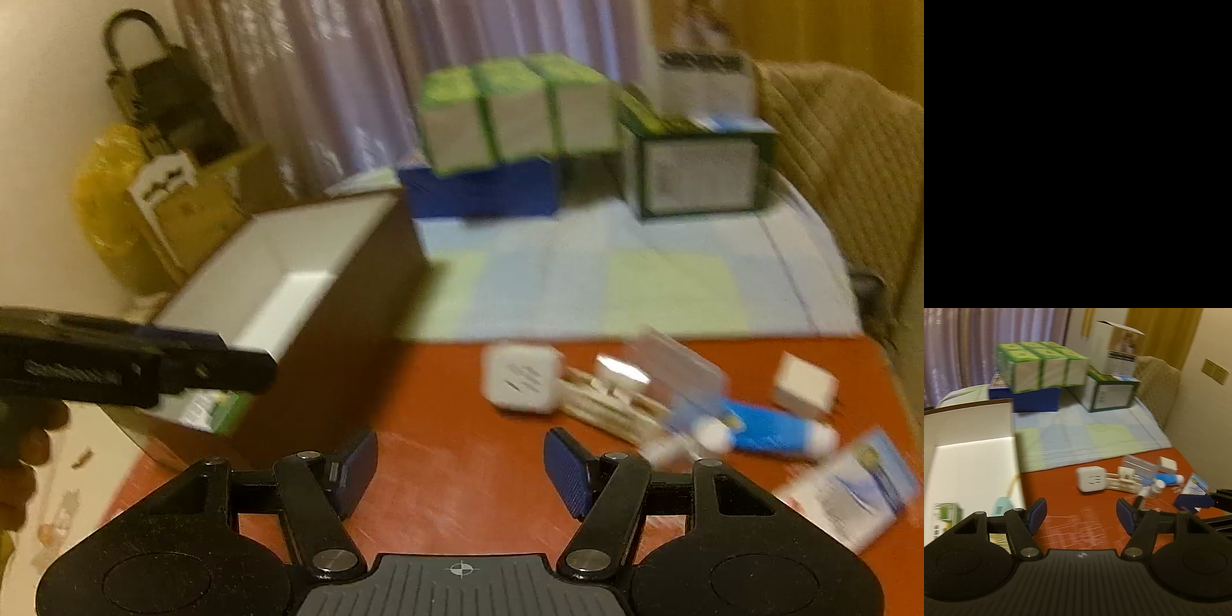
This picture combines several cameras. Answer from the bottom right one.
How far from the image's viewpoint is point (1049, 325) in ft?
3.665

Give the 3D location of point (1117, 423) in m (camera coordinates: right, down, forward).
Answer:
(0.133, -0.128, 0.576)

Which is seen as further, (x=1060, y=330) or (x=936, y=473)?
(x=1060, y=330)

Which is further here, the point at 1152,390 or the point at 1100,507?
the point at 1152,390

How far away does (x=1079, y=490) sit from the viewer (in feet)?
1.240

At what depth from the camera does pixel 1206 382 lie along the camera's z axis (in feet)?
2.397

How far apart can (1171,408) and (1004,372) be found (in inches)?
40.25

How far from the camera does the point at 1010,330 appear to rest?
1023mm

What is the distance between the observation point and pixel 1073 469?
41.5 cm

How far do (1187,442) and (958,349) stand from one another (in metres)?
1.817

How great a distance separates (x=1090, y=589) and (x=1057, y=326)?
1.599 m

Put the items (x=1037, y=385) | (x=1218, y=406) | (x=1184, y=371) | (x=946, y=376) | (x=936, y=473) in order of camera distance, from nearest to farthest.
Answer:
(x=936, y=473)
(x=1037, y=385)
(x=1218, y=406)
(x=1184, y=371)
(x=946, y=376)

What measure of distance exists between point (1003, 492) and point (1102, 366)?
1.594ft

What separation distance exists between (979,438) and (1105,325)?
0.517 m

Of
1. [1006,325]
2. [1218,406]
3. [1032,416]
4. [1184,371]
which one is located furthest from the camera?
[1006,325]

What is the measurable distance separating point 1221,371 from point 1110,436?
2.604 ft

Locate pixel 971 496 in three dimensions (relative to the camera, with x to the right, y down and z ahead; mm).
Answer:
(-219, 71, 313)

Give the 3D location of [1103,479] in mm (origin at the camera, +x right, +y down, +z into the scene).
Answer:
(52, 37, 367)

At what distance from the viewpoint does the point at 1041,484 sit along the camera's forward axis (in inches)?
14.64

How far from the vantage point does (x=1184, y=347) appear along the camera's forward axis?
28.95 inches

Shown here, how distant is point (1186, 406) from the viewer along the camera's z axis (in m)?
0.910

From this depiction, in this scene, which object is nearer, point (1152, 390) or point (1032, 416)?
point (1032, 416)

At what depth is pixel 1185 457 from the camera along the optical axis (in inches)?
38.93
